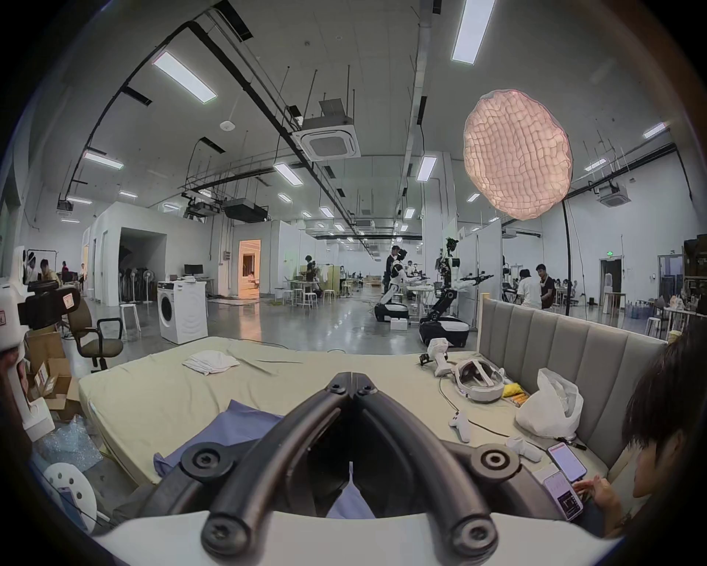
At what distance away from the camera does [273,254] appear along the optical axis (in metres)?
7.50

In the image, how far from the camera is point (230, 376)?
82.3 cm

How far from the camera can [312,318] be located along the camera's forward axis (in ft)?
15.13

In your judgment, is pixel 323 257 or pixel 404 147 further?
pixel 323 257

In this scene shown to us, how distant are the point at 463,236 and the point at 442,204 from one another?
2385 mm

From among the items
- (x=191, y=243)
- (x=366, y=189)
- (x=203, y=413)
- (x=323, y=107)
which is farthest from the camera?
(x=366, y=189)

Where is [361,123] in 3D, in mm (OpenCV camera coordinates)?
(222, -4440, 4710)

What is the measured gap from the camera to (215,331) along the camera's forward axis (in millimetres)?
3030

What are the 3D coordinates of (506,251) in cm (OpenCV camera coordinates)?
(806.7, -168.4, 908.2)

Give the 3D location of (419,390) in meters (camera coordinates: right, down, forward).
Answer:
(0.285, 0.460, 0.800)

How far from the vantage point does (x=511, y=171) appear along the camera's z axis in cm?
93.9

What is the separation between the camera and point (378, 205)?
8.98 metres

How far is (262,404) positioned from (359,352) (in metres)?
2.04

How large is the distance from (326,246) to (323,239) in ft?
1.09

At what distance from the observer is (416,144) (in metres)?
5.50

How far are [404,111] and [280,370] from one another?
6.01 meters

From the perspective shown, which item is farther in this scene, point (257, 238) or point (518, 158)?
point (257, 238)

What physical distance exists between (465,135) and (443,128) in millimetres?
5130

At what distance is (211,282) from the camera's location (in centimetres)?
695.5

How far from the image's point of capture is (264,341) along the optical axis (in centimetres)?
285.6

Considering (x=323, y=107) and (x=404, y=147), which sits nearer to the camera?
(x=323, y=107)

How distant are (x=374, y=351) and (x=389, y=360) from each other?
1542 millimetres

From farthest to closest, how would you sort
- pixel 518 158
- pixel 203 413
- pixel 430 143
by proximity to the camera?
1. pixel 430 143
2. pixel 518 158
3. pixel 203 413
